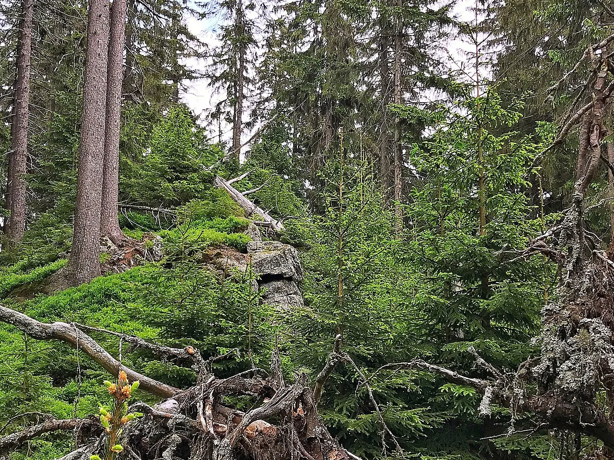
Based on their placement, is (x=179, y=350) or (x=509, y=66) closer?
(x=179, y=350)

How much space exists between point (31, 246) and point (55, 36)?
6818 millimetres

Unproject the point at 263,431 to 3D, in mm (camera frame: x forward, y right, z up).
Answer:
(2391, -232, -1064)

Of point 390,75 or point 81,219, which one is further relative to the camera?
point 390,75

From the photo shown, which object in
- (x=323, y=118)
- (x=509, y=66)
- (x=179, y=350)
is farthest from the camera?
(x=323, y=118)

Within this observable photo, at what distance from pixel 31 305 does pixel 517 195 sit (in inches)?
372

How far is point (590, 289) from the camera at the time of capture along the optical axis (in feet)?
6.65

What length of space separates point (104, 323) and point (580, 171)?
6.80 metres

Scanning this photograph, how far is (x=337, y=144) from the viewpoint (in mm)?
21315

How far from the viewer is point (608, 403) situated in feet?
6.34

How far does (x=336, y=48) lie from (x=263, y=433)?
854 inches

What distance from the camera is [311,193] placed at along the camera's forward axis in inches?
928

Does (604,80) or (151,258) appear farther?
(151,258)

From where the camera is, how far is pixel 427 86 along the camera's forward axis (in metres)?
20.8

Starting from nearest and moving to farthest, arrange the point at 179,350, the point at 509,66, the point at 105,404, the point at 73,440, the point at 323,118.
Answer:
1. the point at 73,440
2. the point at 179,350
3. the point at 105,404
4. the point at 509,66
5. the point at 323,118

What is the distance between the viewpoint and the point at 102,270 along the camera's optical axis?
1055 centimetres

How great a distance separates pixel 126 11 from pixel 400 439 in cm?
1309

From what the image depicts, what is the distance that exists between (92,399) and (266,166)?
15.3 meters

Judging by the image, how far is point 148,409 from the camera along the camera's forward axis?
7.57 feet

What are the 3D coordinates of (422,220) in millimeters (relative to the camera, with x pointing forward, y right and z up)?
(7217, 1705, 122)

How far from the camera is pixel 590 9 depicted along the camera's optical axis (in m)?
12.5

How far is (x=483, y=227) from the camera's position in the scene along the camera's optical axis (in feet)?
17.3

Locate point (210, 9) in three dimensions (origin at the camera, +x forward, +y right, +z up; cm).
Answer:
(2496, -509, 1135)
